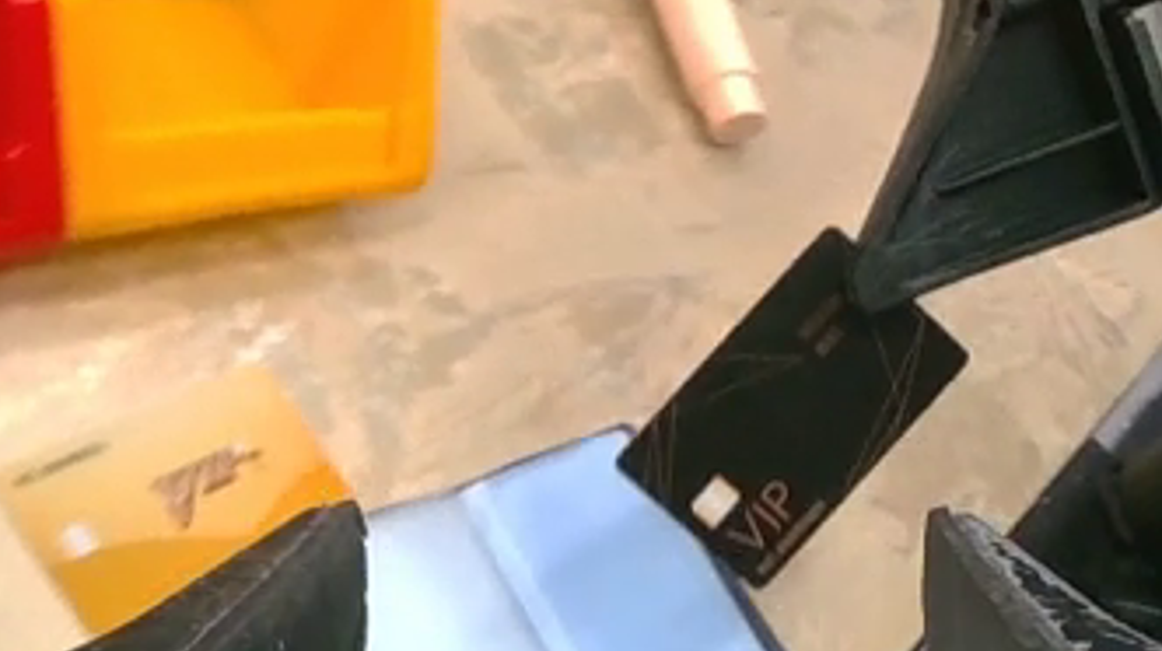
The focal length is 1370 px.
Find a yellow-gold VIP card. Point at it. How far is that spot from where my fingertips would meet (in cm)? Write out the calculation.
Where the fingertips would meet: pixel (639, 534), depth ≈ 14.8 cm
Yellow-gold VIP card: pixel (152, 505), depth ≈ 36.3 cm
Forward = object depth - fingertip depth = 36.3 - 14.8 = 21.5 cm
Right of the fingertips ≈ -14.2 cm
Down from the fingertips ≈ 2.8 cm
Total distance = sqrt(forward^2 + right^2 + down^2) = sqrt(21.5^2 + (-14.2)^2 + 2.8^2) = 25.9 cm
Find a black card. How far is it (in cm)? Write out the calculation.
Pixel: (813, 386)
Edge pixels: (687, 525), (886, 308)
Apparent size = sqrt((886 - 687)^2 + (525 - 308)^2) = 294 px
Physical size ≈ 7.9 cm
Distance from the camera = focal length * physical size / apparent size = 1370 * 7.9 / 294 = 36.8 cm
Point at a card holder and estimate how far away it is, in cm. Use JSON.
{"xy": [558, 638], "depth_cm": 39.7}
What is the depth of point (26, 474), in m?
0.349
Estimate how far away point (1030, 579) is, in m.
0.119
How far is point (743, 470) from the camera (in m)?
0.363
